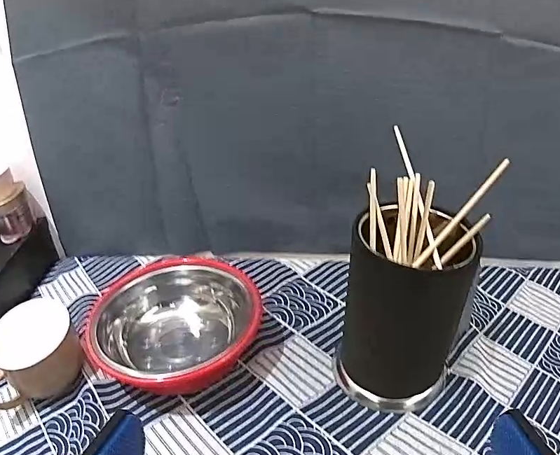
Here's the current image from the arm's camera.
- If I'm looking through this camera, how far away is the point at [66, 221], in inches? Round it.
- approx. 23 in
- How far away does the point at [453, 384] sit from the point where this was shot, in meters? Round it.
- approx. 0.39 m
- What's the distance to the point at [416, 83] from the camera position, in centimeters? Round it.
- approx. 44 cm
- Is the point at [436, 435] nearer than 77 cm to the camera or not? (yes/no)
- yes
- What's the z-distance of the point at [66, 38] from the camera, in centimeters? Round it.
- approx. 44 cm
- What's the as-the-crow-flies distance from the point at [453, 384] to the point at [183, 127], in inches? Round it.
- approx. 16 in
